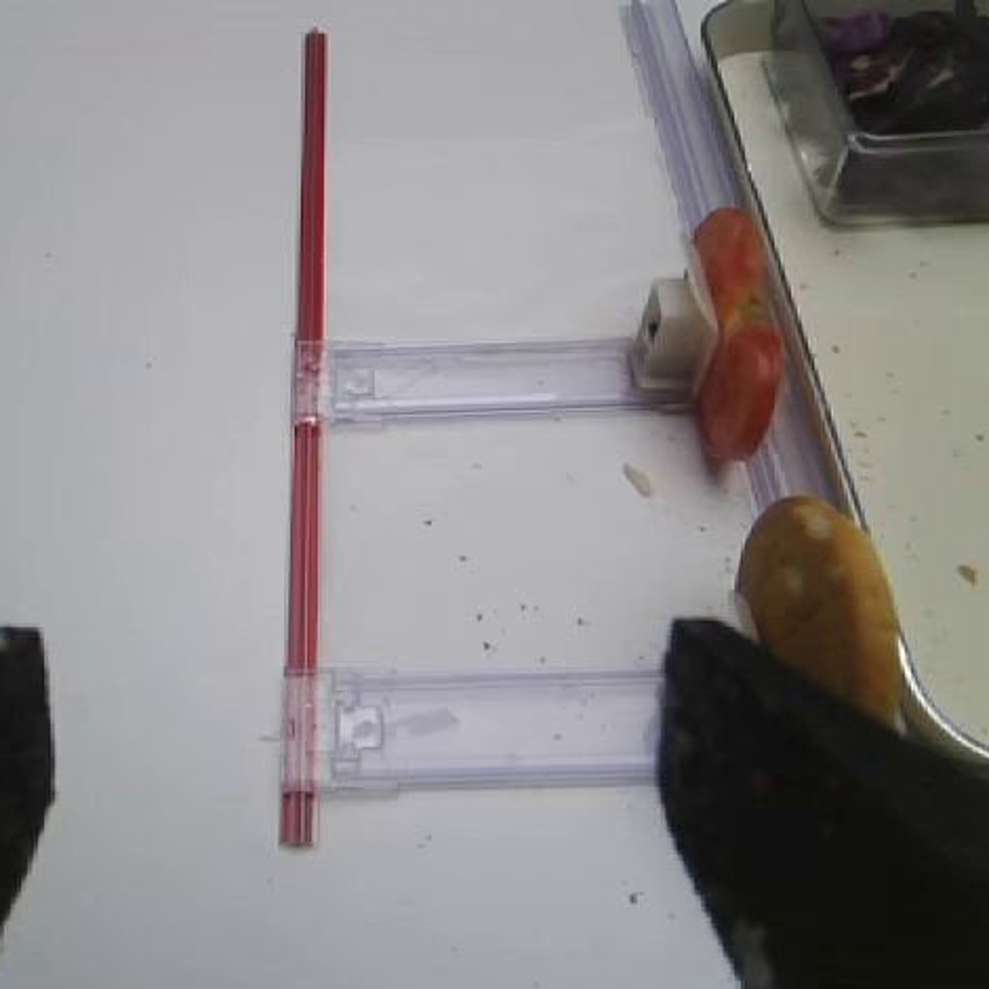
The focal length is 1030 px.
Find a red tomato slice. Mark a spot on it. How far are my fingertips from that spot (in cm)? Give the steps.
Where the fingertips would meet: at (358, 694), depth: about 12.1 cm
Red tomato slice: at (737, 398), depth: about 34.6 cm
Ahead = object depth - fingertip depth = 34.6 - 12.1 = 22.5 cm
Right of the fingertips: about 12.8 cm
Down from the fingertips: about -4.7 cm
Straight-line distance = sqrt(ahead^2 + right^2 + down^2) = sqrt(22.5^2 + 12.8^2 + (-4.7)^2) = 26.3 cm
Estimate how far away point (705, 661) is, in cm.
10.7
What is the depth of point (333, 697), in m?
0.339
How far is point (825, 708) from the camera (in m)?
0.094
